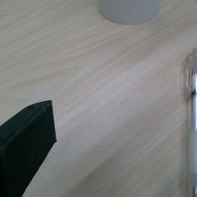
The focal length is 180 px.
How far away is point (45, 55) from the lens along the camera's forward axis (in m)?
0.192

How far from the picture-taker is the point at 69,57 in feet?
0.616

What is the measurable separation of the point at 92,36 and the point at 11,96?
106mm

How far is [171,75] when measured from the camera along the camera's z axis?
0.540 ft

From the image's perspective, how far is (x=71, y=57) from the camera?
18.8 centimetres

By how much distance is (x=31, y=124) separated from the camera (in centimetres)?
7.4

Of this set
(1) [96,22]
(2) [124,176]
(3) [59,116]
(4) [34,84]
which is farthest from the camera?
(1) [96,22]

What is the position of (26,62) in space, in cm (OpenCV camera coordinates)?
(-7.1, -3.7, 18.9)

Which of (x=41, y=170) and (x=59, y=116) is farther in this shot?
(x=59, y=116)

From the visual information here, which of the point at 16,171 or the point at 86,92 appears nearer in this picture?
the point at 16,171

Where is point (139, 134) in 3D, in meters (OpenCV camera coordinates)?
(0.032, 0.028, 0.134)

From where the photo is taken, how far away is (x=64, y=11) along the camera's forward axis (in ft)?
0.786

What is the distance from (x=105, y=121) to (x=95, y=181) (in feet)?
0.146

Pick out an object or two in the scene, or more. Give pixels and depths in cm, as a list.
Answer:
- pen [195, 123]: 13.2 cm

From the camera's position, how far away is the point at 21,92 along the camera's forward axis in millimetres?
166

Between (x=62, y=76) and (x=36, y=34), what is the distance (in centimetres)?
7.5

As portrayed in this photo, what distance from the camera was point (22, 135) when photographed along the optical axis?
6.9cm

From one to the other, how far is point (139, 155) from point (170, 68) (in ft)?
0.309
